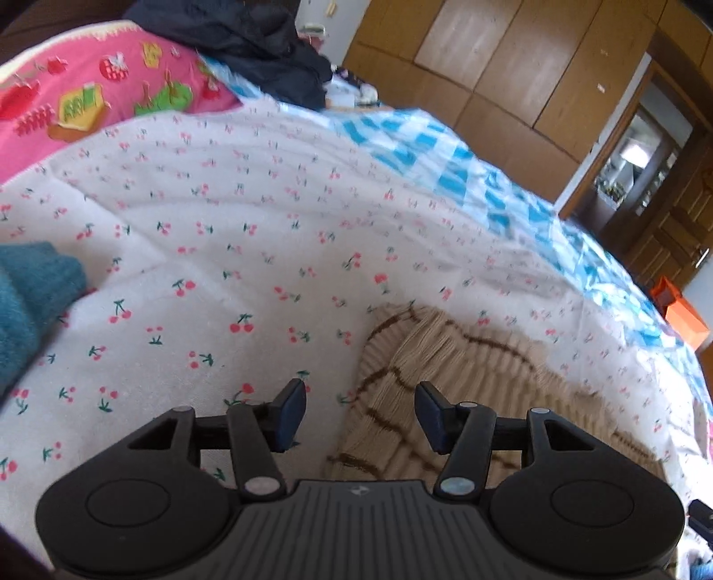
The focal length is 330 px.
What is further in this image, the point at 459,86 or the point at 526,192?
the point at 459,86

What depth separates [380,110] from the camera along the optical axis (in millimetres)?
892

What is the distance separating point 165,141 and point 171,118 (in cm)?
4.7

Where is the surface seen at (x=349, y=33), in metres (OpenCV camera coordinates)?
(-0.060, -1.743, 1.556)

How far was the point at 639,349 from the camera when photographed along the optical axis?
45.4 centimetres

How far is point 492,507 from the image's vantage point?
51 millimetres

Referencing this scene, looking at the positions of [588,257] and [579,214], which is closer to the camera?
[588,257]

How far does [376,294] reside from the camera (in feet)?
0.869

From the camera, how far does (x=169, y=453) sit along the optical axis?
0.065 m

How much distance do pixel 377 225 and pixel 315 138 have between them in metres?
0.233

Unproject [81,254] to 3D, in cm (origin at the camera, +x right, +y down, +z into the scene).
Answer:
(-19.5, -3.9, 17.1)

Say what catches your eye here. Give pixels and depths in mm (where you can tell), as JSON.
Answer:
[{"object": "teal knit garment", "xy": [27, 303]}, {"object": "blue-and-white checked sheet", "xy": [444, 152]}, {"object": "pink fruit-print blanket", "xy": [89, 89]}, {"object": "cherry-print bed cover", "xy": [223, 222], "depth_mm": 238}]

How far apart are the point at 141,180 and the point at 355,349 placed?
242 mm

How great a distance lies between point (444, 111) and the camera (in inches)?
69.23

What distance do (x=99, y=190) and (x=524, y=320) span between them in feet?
1.382

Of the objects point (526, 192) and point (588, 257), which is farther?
point (526, 192)

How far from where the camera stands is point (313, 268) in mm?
251

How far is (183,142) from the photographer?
30.5cm
